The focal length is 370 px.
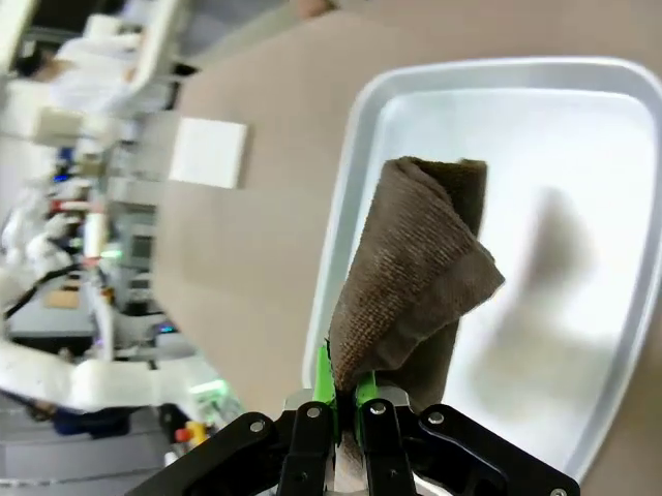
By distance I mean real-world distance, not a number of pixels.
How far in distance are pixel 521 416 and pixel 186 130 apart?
0.612 metres

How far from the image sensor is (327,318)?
1.276 feet

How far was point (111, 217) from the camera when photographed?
2151mm

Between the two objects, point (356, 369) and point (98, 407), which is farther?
point (98, 407)

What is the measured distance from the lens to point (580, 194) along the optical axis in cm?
22.3

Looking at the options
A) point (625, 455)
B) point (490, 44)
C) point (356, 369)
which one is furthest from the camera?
point (490, 44)

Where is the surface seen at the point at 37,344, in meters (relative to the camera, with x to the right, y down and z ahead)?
(-4.160, 1.269, 4.104)

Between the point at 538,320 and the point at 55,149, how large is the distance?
220.10 inches

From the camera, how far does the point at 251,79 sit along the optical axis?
59.7 cm

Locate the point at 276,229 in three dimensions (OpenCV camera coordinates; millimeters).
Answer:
(-73, -34, 506)

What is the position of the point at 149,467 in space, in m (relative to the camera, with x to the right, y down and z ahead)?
(-1.713, 2.003, 2.881)

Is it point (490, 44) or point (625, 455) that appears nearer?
point (625, 455)

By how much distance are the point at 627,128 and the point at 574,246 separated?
94 millimetres

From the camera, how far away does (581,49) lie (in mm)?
212

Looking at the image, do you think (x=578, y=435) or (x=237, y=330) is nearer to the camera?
(x=578, y=435)

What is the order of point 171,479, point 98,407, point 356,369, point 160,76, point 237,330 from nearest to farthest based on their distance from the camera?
point 171,479 < point 356,369 < point 237,330 < point 98,407 < point 160,76

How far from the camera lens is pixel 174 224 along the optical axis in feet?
2.758

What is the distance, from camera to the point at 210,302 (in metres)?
0.659

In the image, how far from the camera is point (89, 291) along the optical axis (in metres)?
2.592

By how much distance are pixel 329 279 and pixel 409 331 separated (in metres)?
0.269

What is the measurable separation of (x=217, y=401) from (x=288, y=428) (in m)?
0.886

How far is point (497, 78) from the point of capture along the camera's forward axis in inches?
10.39

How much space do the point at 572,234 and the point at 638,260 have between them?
0.054m
